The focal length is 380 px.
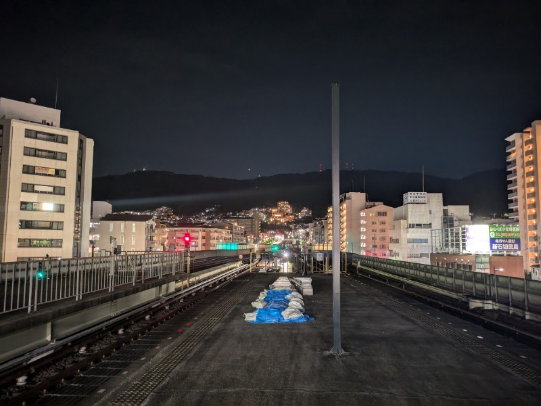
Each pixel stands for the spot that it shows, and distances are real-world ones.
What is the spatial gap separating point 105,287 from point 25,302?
12.1 ft

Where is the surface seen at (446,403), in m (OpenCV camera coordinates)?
(3.12, 3.55, 6.74)

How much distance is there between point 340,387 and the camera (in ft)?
24.5

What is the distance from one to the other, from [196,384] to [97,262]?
28.0ft

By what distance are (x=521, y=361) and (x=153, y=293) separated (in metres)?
16.0

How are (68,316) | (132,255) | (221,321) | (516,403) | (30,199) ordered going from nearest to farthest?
(516,403) → (68,316) → (221,321) → (132,255) → (30,199)

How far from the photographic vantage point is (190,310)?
16.8 m

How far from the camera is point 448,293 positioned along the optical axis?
64.7ft

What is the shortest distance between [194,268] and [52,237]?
28.5m

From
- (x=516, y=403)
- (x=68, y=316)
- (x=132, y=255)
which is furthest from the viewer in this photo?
(x=132, y=255)

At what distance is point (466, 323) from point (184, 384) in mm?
10731

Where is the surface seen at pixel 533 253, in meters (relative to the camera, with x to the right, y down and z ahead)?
(53.54, 10.24, 77.25)

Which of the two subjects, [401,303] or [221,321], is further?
[401,303]

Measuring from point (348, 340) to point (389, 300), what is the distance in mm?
9398

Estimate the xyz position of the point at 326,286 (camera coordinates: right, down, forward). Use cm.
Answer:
(393, 589, 2678)

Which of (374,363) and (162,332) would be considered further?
(162,332)

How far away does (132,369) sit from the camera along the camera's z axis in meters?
8.46

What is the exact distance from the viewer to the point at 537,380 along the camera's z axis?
7797mm

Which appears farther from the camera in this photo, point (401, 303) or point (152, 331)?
point (401, 303)

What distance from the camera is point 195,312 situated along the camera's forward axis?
1622cm

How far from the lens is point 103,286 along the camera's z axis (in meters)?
14.6

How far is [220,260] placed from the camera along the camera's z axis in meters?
66.4

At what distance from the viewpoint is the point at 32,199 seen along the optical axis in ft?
172
